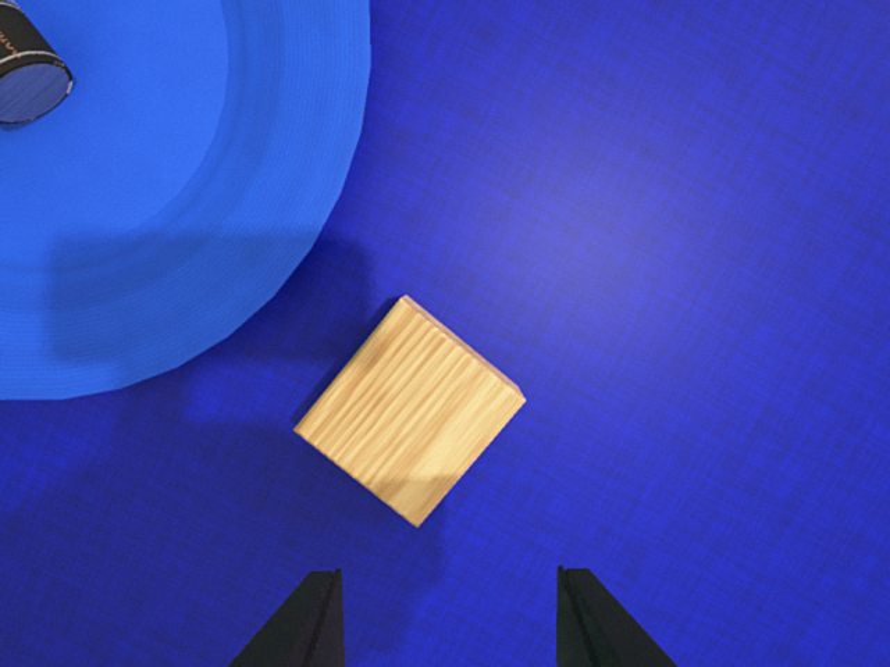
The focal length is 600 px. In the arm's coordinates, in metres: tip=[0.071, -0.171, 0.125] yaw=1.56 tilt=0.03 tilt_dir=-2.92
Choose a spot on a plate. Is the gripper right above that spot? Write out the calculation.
Plate: at (168, 179)
Going straight down, the gripper lands at: (450, 471)
Gap right in the picture ≈ -0.086 m
Gap up in the picture ≈ 0.087 m
Picture right, in the arm's axes = (cos(yaw), sin(yaw)) = (cos(1.56), sin(1.56)) = (0.011, 1.000)
Picture up, in the arm's axes = (-sin(yaw), cos(yaw)) = (-1.000, 0.011)
Move = gap right × picture right + gap up × picture up = -0.086 × (0.011, 1.000) + 0.087 × (-1.000, 0.011) = (-0.088, -0.085) m
Goal = tip + move = (0.071, -0.171) + (-0.088, -0.085) = (-0.017, -0.256) m
Length of the move = √((-0.088)² + (-0.085)²) = 0.122 m
Lined up (within 0.02 m)? 0.122 ≥ 0.02, so no
